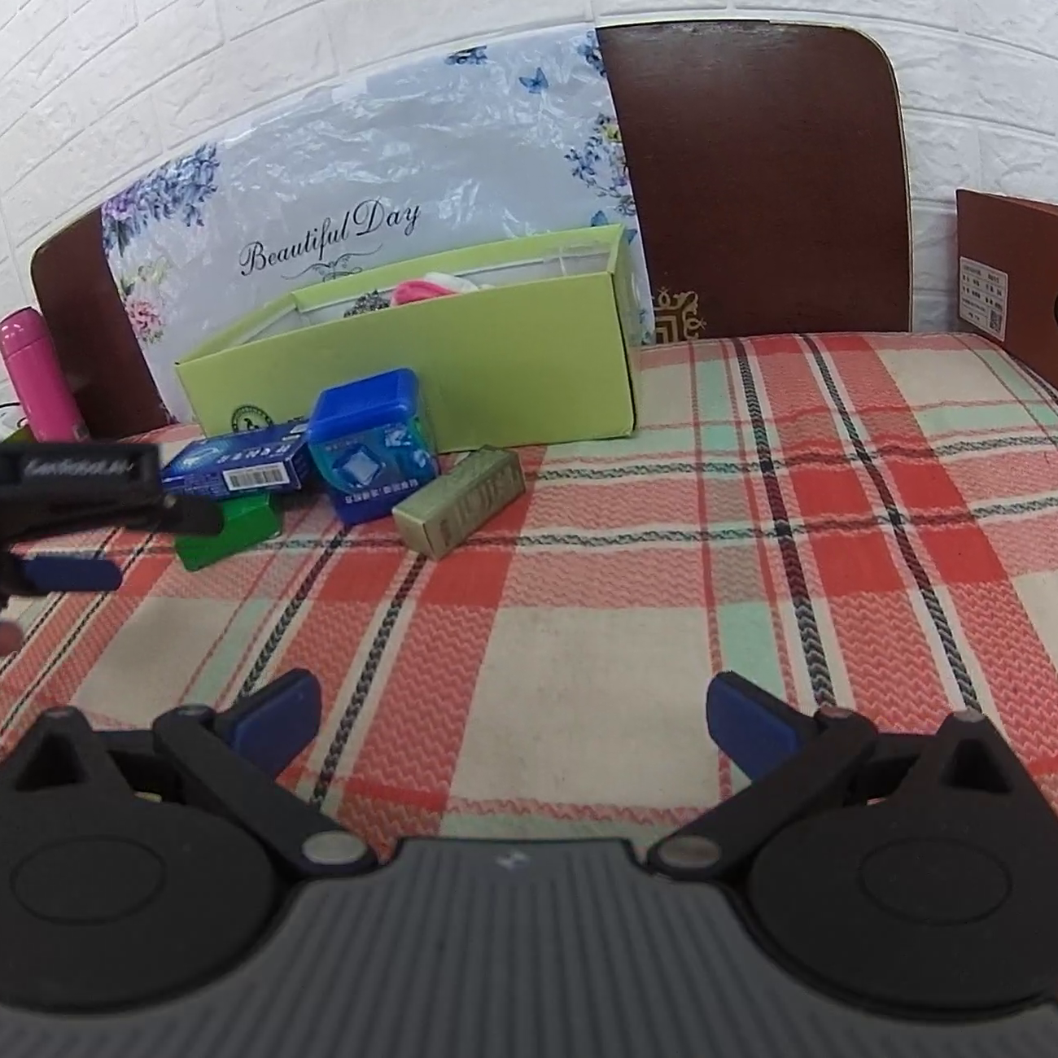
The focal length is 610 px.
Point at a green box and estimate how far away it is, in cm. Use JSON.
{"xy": [530, 358], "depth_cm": 29.1}
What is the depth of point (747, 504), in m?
0.249
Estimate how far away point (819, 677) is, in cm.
16.8
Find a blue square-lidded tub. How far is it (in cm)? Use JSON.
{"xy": [371, 442], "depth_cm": 27.3}
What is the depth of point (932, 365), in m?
0.303
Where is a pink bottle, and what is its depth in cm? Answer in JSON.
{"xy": [50, 409], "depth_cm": 51.1}
